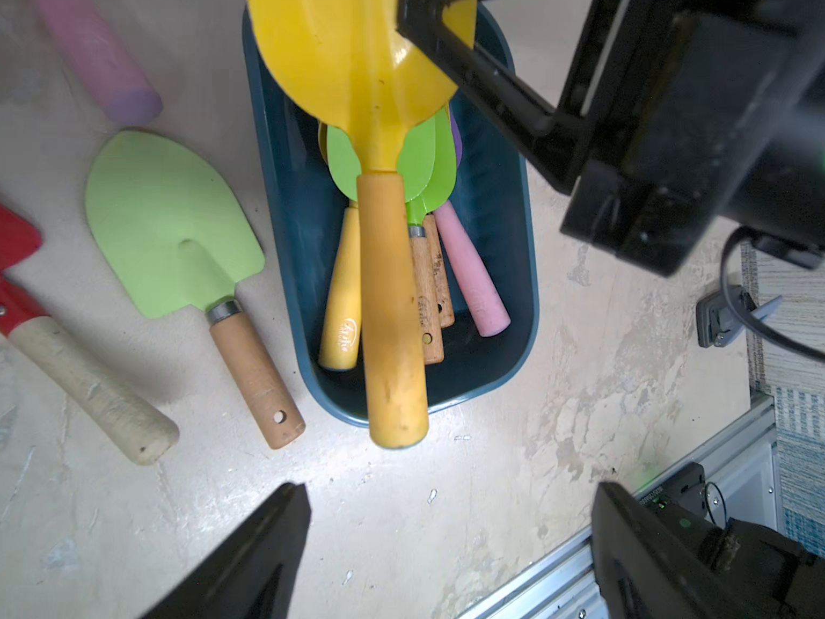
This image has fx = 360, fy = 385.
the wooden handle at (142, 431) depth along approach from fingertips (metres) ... 0.068
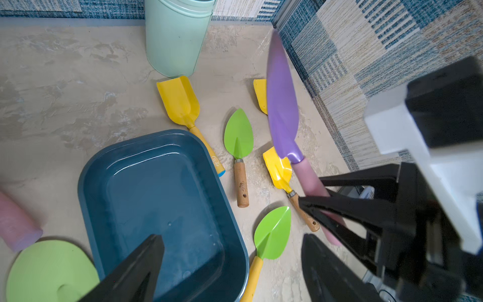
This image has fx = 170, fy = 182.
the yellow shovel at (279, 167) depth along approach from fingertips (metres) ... 0.257
